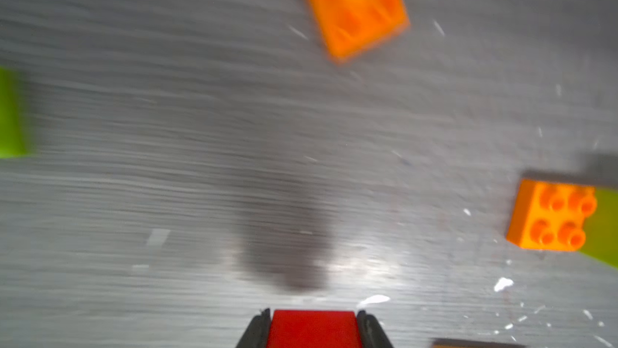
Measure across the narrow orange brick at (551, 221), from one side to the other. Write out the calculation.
True size ≈ 3.1 cm
Edge pixels: (548, 250), (556, 183)
Size in pixels = √((556 - 548)² + (250 - 183)²) = 67 px
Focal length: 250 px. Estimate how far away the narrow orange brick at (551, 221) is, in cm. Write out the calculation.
Distance = focal length · true size / size in pixels = 250 · 3.1 / 67 = 11.6 cm
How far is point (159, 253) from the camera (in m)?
0.114
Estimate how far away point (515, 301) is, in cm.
14.1
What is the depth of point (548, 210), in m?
0.116
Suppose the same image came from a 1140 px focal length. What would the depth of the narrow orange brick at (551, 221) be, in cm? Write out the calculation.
Distance = focal length · true size / size in pixels = 1140 · 3.1 / 67 = 52.7 cm
